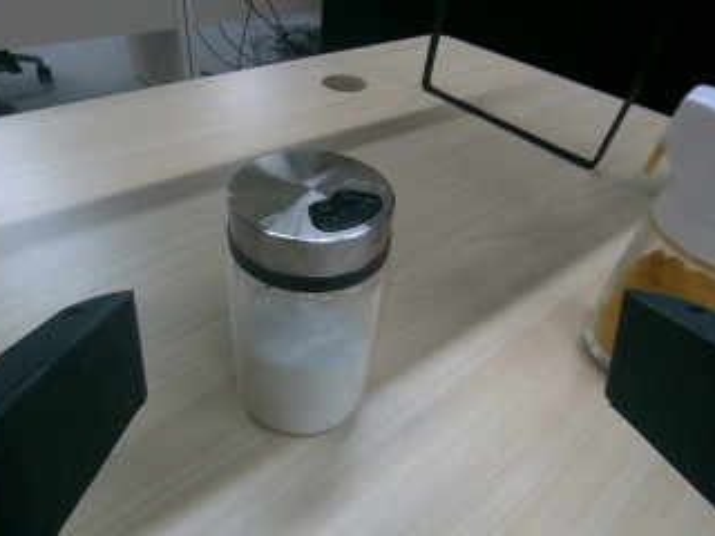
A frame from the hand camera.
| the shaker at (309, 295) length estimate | 5 inches. |
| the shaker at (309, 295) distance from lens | 7 inches. |
